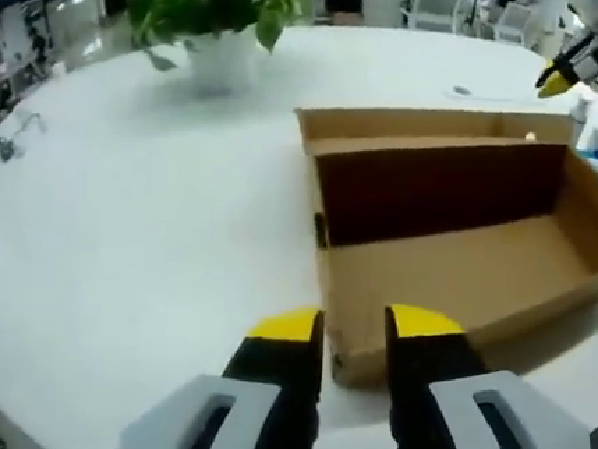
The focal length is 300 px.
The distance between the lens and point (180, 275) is 26.4 centimetres.
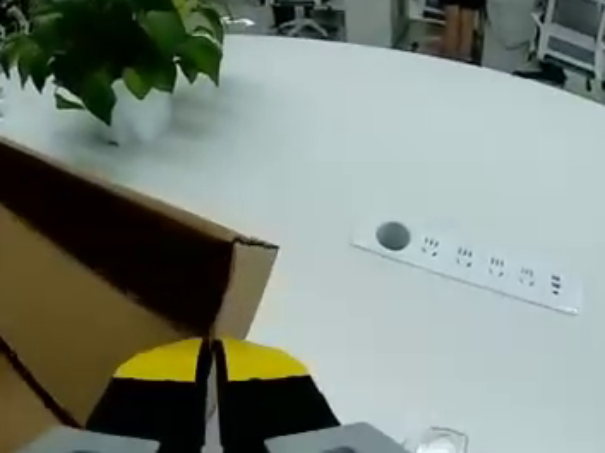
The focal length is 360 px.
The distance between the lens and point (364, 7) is 250.6 centimetres.
